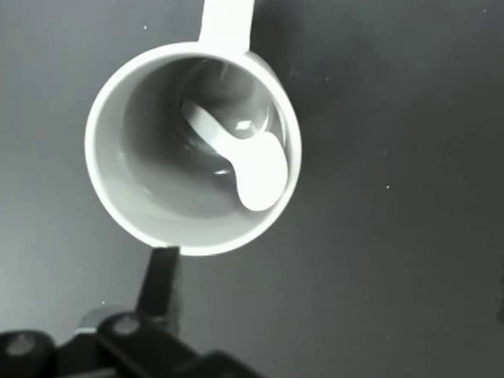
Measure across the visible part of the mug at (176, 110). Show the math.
Actual size ≈ 7.7 cm
Opposite edges: (85, 132), (282, 86)
Size in pixels = sqrt((282 - 85)^2 + (132 - 86)^2) = 202 px
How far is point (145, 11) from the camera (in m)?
0.341
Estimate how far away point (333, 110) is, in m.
0.349
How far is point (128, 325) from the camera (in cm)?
11.4
